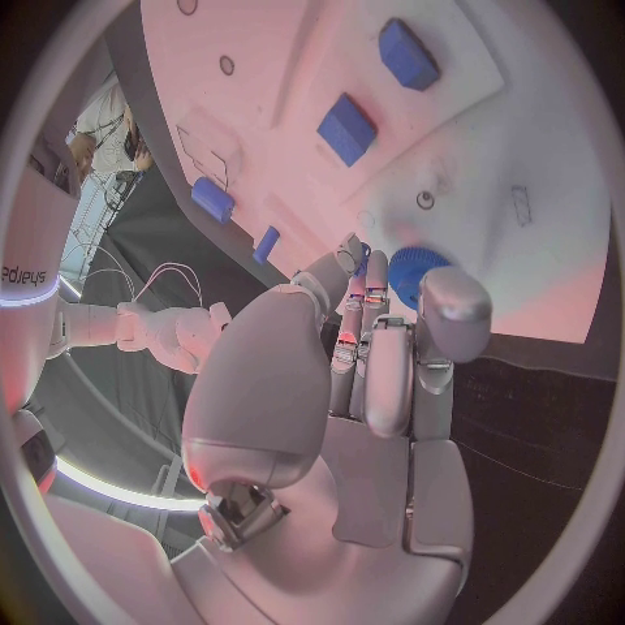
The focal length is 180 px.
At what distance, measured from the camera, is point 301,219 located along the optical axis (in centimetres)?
16.9

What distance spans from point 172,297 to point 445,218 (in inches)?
53.13

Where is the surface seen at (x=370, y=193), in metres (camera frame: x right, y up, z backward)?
(0.035, 0.063, -0.102)

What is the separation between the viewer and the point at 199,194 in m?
0.193

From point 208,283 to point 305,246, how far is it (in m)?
1.049

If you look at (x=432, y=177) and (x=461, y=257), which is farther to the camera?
(x=461, y=257)

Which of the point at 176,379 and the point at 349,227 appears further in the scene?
the point at 176,379

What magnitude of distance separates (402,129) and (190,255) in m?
1.276

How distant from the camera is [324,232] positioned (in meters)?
0.166

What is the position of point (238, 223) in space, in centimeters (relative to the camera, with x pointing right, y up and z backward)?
(-13.4, 12.7, -27.7)

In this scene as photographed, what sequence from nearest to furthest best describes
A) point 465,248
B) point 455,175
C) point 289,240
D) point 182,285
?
point 455,175 → point 465,248 → point 289,240 → point 182,285

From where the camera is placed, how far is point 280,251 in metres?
0.248

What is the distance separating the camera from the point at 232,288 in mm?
1034

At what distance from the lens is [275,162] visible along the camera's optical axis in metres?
0.120

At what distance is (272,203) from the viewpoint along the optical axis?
16.8 centimetres

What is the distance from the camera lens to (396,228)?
0.114 metres

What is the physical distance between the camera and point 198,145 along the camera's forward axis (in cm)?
11.3

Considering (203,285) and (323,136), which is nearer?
(323,136)

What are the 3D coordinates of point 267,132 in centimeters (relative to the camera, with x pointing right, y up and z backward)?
(-3.4, 10.3, -9.8)

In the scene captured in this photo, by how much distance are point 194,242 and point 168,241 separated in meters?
0.194

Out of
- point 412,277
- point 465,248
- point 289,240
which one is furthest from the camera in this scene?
point 289,240

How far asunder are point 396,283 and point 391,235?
0.105 feet
